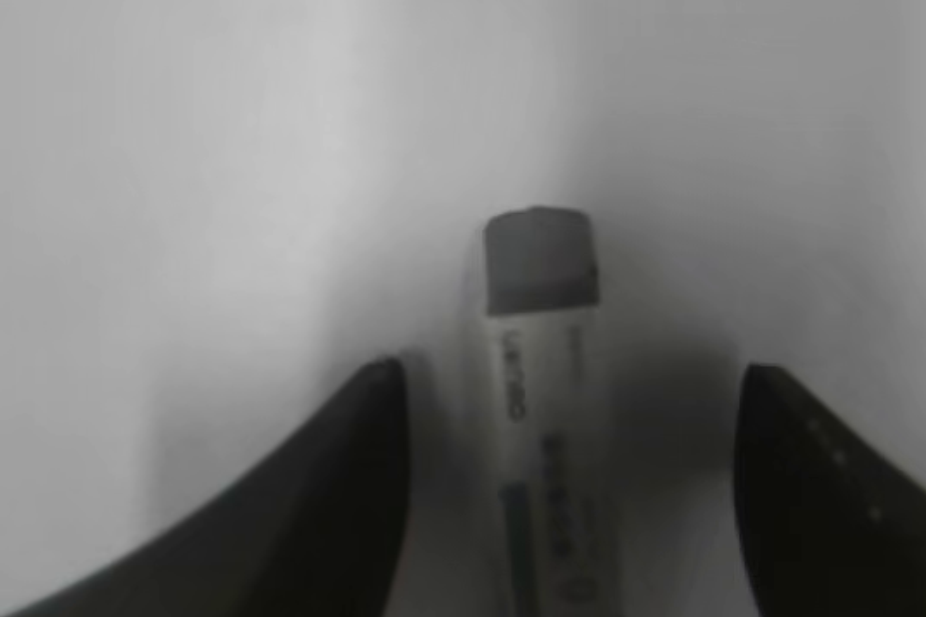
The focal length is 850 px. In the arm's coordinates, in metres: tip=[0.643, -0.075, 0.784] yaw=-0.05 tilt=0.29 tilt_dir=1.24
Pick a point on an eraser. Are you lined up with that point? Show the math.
Eraser: pixel (551, 455)
Spot straight below the gripper: (571, 452)
Error right in the image ≈ -0.003 m
Error up in the image ≈ 0.002 m
Image right, in the arm's axes = (cos(yaw), sin(yaw)) = (cos(-0.05), sin(-0.05)) = (0.999, -0.050)
Image up, in the arm's axes = (-sin(yaw), cos(yaw)) = (0.050, 0.999)
Move = error right × image right + error up × image up = -0.003 × (0.999, -0.050) + 0.002 × (0.050, 0.999) = (-0.003, 0.002) m
New position = tip + move = (0.643, -0.075) + (-0.003, 0.002) = (0.640, -0.073) m
Distance to move = √((-0.003)² + 0.002²) = 0.004 m
Lined up (within 0.02 m)? 0.004 < 0.02, so yes
